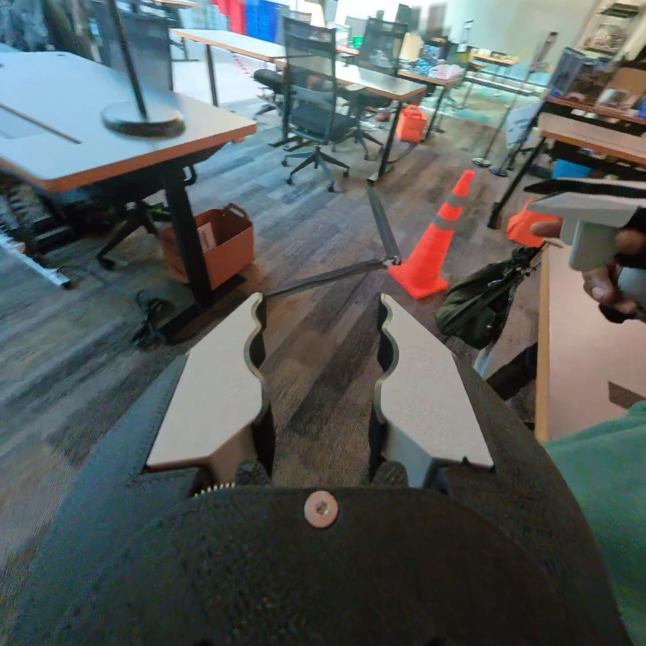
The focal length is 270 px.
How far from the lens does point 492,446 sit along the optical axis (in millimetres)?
65

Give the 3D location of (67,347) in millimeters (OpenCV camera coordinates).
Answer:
(-1139, 109, 1226)

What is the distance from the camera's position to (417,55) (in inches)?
132.69

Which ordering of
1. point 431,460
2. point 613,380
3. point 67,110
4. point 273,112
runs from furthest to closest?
point 273,112 > point 67,110 > point 613,380 > point 431,460

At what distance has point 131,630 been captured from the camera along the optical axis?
3.8 centimetres

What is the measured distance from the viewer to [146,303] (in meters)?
1.431

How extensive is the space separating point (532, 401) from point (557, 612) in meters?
1.707

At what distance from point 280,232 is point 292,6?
5.149 m

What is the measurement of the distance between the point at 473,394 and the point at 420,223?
259.5 centimetres

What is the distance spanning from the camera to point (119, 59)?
51.02 inches

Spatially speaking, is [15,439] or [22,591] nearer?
[22,591]

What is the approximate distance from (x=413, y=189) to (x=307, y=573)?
3.224m

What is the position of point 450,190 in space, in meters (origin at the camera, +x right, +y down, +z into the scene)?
(1.354, -1.416, 2.921)

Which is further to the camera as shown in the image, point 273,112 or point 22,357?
point 273,112

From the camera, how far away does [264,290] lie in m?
1.616

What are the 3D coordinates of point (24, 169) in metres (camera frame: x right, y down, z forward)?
(-0.712, -0.365, 0.652)

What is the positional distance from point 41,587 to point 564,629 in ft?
0.258

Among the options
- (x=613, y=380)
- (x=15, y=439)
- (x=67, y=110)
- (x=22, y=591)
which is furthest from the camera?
(x=15, y=439)

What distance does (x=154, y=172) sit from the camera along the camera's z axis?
0.868 meters

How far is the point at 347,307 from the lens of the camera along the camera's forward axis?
1618 mm

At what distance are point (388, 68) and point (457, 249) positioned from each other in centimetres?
212.4

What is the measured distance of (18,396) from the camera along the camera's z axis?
1071 millimetres

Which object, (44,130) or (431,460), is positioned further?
(44,130)
